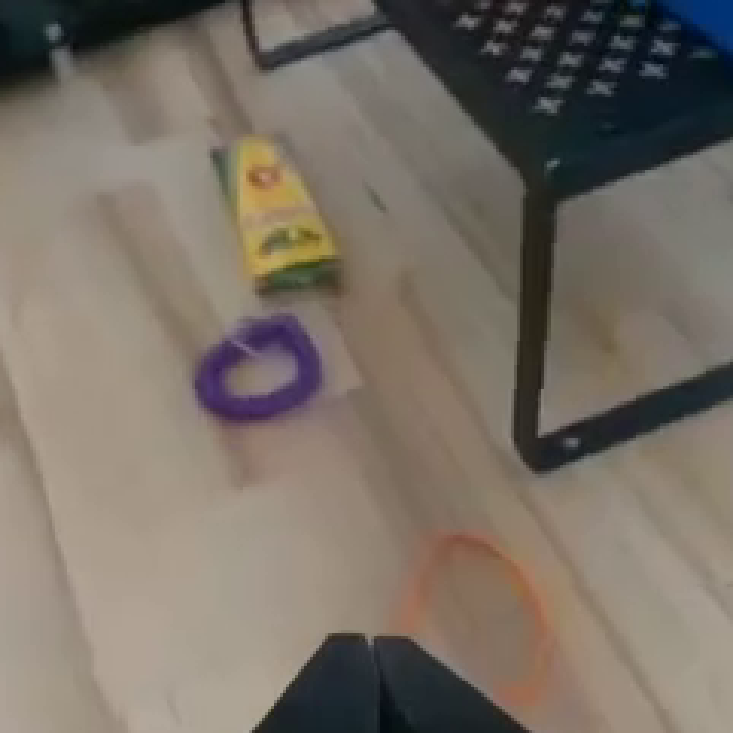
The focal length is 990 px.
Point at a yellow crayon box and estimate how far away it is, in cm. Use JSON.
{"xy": [281, 217], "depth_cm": 43.7}
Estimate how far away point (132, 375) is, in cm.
41.6
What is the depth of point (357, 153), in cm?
47.9
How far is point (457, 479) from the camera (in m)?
0.363
